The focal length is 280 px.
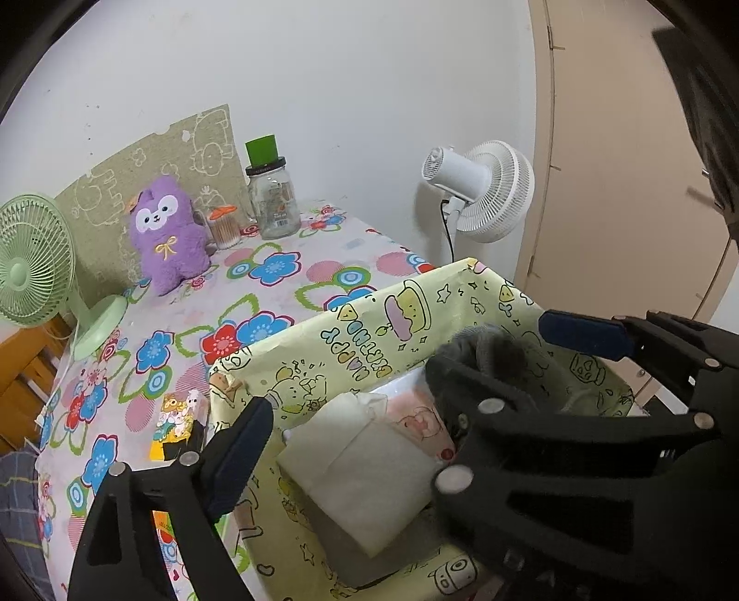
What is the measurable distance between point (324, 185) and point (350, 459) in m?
0.611

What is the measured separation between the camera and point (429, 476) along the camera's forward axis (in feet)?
0.462

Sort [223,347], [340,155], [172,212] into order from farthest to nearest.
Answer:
[340,155], [172,212], [223,347]

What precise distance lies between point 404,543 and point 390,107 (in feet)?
2.577

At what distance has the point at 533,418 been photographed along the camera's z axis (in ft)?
0.198

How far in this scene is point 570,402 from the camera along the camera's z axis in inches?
5.47

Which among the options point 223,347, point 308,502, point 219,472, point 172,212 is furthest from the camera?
point 172,212

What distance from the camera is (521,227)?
107.2 centimetres

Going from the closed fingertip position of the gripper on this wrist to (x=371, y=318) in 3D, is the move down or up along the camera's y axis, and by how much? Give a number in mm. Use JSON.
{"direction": "up", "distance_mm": 38}

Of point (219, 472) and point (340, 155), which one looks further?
point (340, 155)

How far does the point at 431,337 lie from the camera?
21.4cm

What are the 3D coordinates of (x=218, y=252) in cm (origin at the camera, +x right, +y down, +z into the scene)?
(-29.9, -13.7, 48.1)

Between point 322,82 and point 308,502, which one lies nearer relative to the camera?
point 308,502

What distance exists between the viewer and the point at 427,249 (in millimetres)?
905

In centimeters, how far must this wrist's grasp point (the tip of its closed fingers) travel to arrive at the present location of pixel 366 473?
4.9

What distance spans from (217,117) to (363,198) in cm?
41.4

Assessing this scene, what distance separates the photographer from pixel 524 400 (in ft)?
0.225

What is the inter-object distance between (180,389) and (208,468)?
246 mm

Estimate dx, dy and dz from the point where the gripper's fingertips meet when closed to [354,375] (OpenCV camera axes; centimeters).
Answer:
(-1.2, 0.2, 6.5)

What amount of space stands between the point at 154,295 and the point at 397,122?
0.673 meters

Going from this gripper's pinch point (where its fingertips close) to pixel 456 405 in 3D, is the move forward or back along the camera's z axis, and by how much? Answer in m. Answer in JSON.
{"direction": "back", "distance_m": 0.050}

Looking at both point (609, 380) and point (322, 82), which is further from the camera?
point (322, 82)

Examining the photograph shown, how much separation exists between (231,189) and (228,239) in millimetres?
120

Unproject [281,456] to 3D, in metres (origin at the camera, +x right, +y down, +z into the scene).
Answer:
(-0.056, 0.082, 0.156)

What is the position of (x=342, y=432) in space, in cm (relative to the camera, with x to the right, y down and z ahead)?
(-1.8, 6.4, 15.7)

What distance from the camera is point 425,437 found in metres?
0.185

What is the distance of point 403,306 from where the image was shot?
7.27 inches
